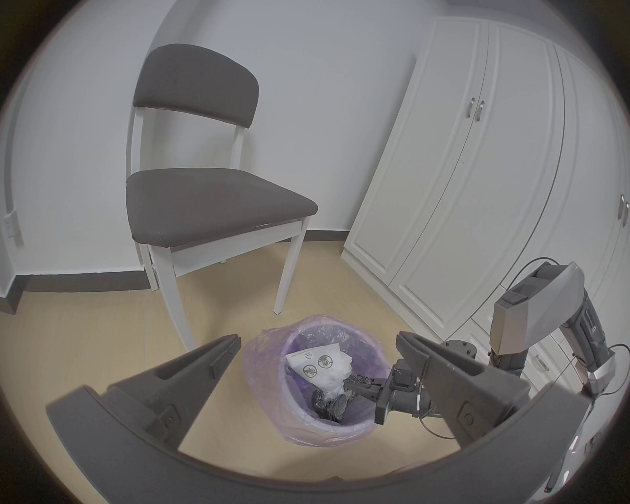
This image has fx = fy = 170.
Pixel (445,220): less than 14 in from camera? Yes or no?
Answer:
no
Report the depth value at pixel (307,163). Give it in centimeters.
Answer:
That's 86.6 cm.
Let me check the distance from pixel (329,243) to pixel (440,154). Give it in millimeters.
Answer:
My estimate is 919 mm.
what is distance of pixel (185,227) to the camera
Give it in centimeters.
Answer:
Around 16.9 cm.
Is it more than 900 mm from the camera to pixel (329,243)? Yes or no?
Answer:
yes
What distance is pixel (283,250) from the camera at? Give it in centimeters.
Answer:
Roughly 100.9 cm from the viewpoint.
